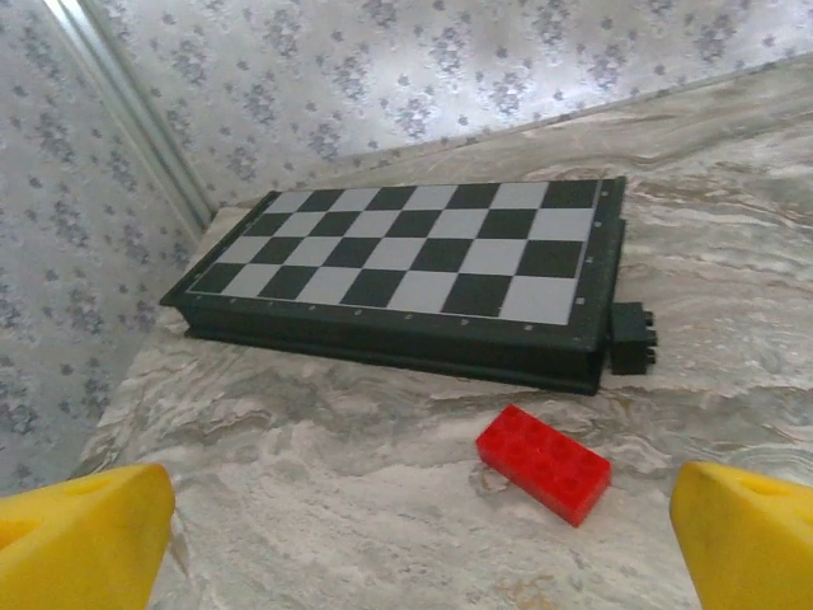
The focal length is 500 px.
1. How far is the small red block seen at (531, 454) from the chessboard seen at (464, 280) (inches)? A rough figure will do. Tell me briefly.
Best guess: 5 in.
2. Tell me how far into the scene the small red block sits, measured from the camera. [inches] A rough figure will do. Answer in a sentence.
The camera is 10 in from the small red block.
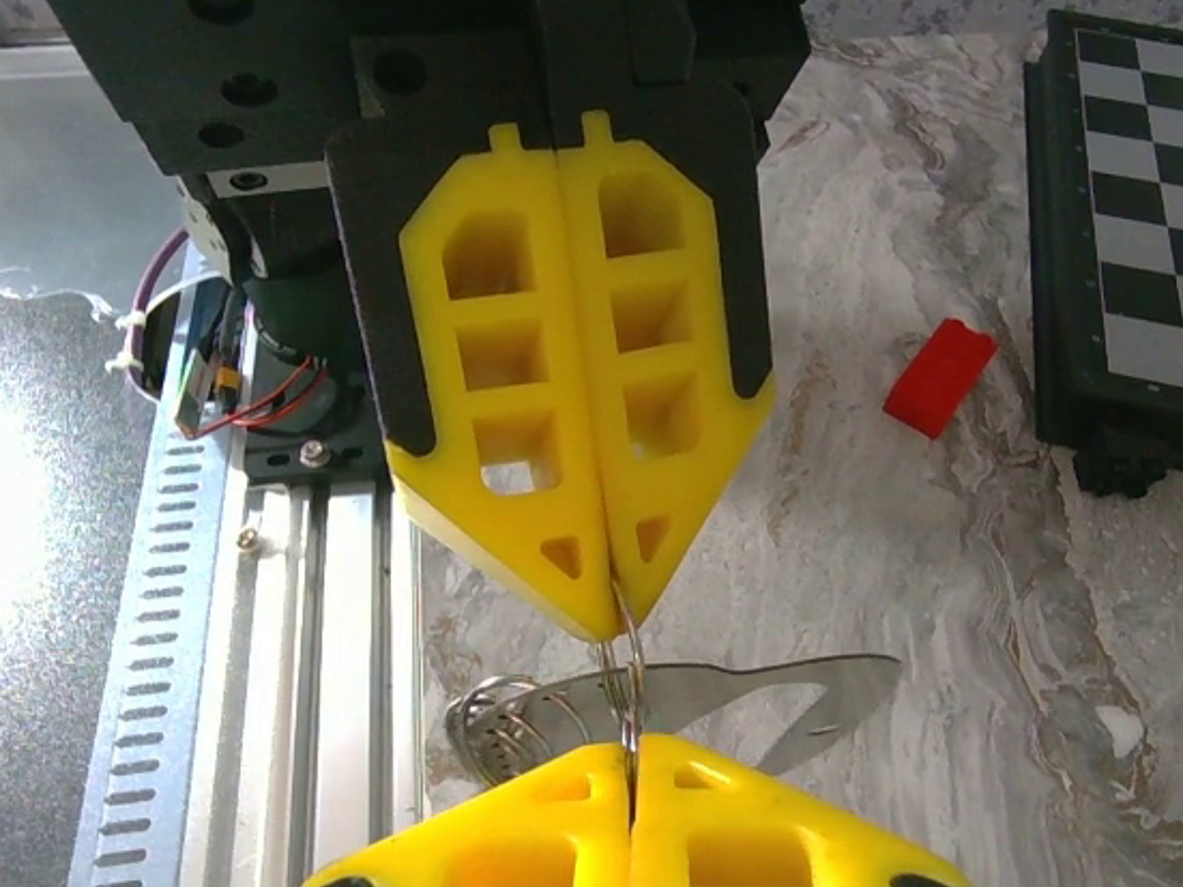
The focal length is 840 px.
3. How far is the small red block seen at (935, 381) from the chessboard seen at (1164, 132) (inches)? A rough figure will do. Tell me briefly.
Best guess: 10 in.
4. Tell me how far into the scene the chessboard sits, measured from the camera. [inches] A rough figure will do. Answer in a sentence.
The camera is 20 in from the chessboard.
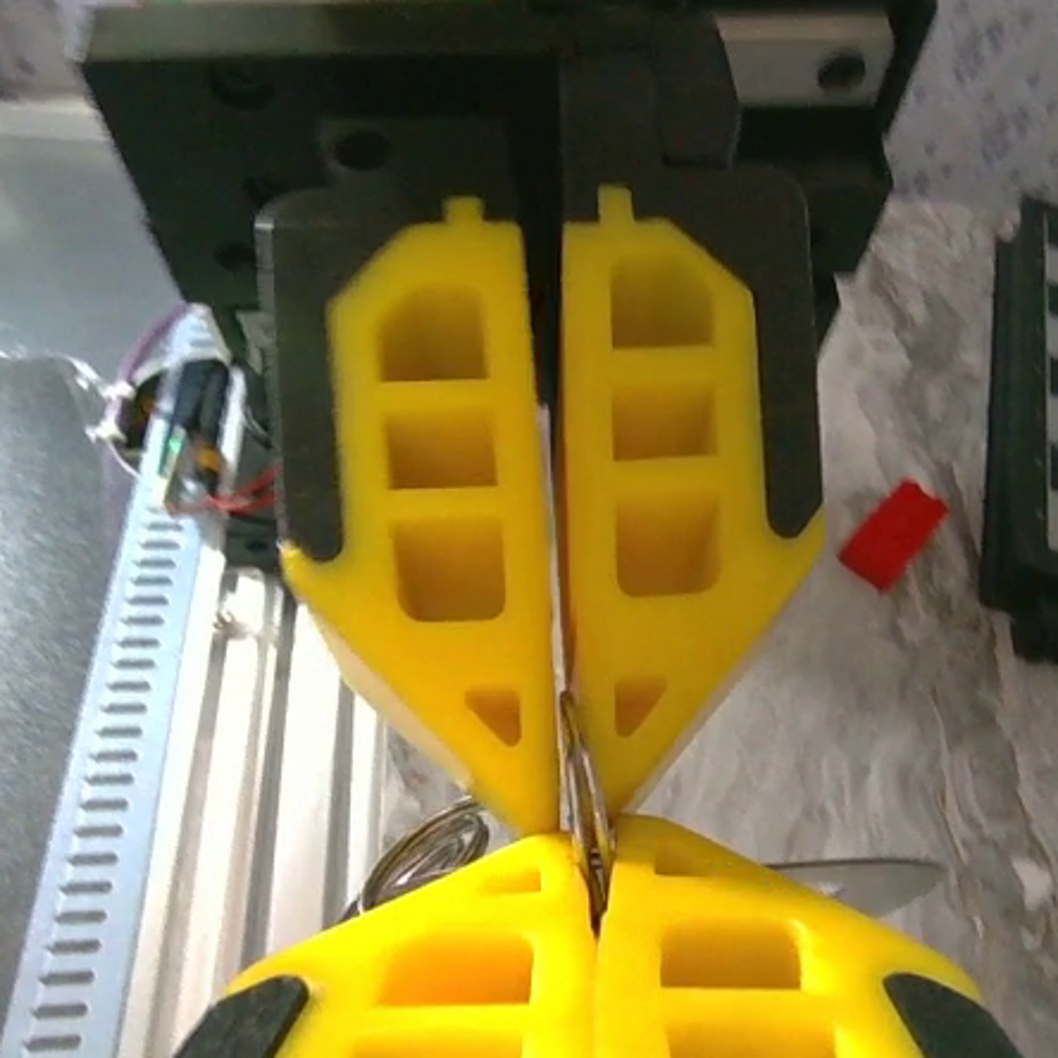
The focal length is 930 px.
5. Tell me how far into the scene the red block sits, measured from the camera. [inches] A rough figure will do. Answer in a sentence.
The camera is 20 in from the red block.
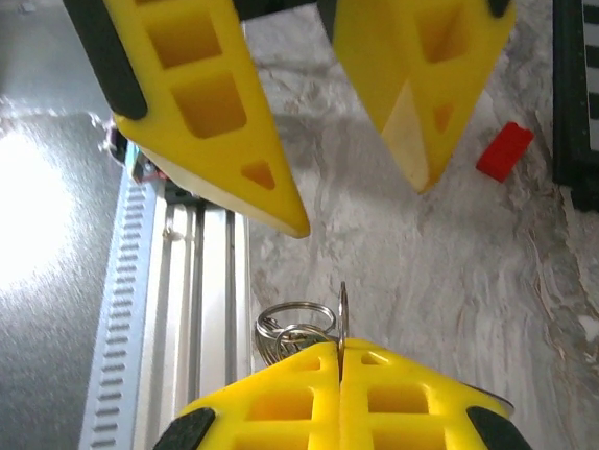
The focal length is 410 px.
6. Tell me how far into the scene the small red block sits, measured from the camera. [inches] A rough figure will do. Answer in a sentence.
The camera is 17 in from the small red block.
